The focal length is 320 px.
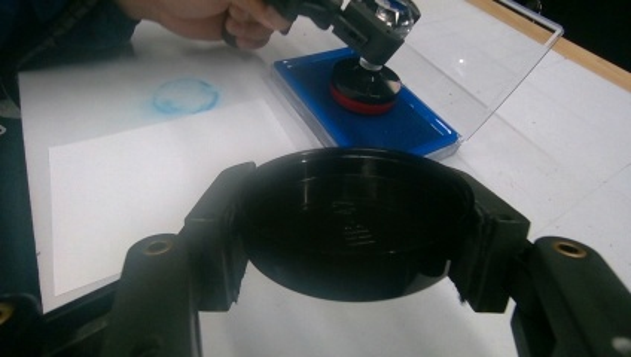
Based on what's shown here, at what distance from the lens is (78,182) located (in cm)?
19.0

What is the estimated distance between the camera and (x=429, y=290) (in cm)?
17.0

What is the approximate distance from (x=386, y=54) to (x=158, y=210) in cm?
16.6

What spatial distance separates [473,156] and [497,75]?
13.3 cm

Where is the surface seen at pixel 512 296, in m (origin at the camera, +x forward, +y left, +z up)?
(0.074, -0.046, -0.027)

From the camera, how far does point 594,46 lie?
1.44 metres

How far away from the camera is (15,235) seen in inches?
6.96

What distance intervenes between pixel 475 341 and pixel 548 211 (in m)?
0.11

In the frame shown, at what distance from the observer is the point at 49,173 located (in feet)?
0.63

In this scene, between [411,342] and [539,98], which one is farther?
[539,98]

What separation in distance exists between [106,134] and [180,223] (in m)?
0.09

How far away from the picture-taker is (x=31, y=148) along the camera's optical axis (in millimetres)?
203

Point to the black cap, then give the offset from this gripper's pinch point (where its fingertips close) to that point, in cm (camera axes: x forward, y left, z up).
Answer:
(354, 223), offset (-0.9, -0.4, -0.6)

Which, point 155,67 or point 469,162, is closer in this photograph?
point 469,162

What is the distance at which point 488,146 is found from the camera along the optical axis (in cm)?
24.8

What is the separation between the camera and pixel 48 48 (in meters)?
0.25

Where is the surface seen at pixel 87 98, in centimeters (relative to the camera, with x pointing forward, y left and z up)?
(23.6, 16.7, 5.9)

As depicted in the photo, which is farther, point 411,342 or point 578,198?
point 578,198
